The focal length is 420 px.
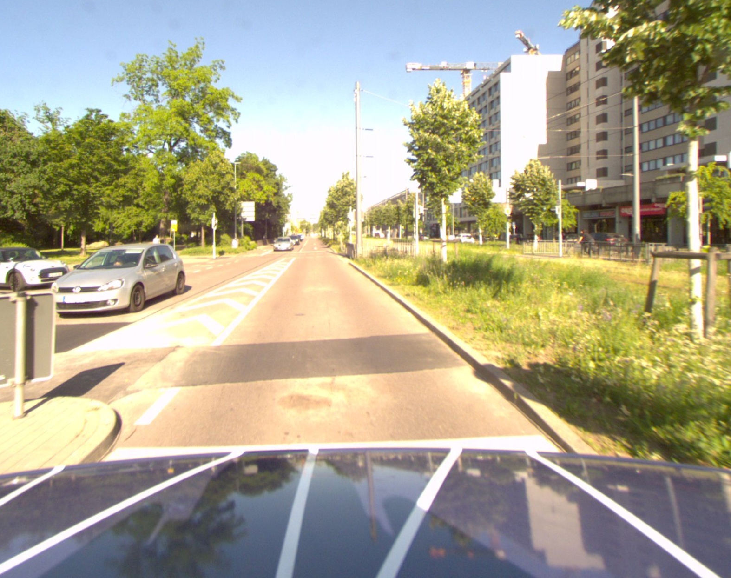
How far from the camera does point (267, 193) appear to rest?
57302mm

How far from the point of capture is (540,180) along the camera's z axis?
30.8 metres

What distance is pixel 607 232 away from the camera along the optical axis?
6339 cm

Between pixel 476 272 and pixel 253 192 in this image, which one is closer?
pixel 476 272

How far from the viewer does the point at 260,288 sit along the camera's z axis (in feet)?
43.4

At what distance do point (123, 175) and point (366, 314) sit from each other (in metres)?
31.6

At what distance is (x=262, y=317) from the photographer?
8662 millimetres

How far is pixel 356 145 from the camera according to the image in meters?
22.7

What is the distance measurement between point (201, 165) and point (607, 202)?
45.3m

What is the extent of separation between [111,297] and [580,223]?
2434 inches

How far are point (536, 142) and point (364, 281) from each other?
77.3 meters

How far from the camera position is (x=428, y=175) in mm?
13401

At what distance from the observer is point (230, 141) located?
43.6m

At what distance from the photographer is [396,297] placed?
9.94 m

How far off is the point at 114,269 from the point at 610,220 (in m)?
66.4

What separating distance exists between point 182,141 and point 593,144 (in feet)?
205

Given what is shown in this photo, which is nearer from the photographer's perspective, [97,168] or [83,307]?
[83,307]

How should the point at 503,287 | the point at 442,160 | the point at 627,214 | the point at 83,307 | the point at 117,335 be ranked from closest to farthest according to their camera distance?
the point at 117,335 → the point at 83,307 → the point at 503,287 → the point at 442,160 → the point at 627,214

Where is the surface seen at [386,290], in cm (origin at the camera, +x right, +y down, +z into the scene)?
(47, 2, 1121)

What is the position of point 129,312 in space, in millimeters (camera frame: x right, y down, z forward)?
(-4963, 512, 8418)

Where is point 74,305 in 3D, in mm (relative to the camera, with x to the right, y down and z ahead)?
(-5824, 344, 7867)

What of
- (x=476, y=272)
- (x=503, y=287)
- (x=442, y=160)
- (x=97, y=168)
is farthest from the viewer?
(x=97, y=168)

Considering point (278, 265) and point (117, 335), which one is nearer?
point (117, 335)
